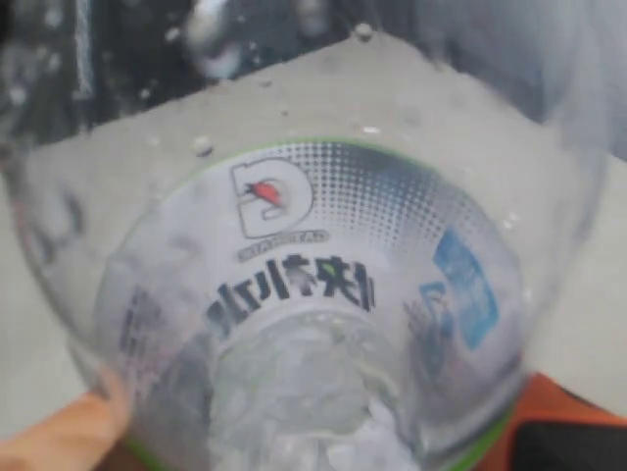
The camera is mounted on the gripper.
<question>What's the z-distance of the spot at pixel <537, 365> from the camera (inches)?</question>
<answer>14.5 in</answer>
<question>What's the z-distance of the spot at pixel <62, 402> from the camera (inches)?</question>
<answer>15.5 in</answer>
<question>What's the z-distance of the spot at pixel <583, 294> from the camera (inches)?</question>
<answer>16.0 in</answer>
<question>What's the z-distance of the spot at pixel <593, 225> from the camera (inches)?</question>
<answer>18.0 in</answer>
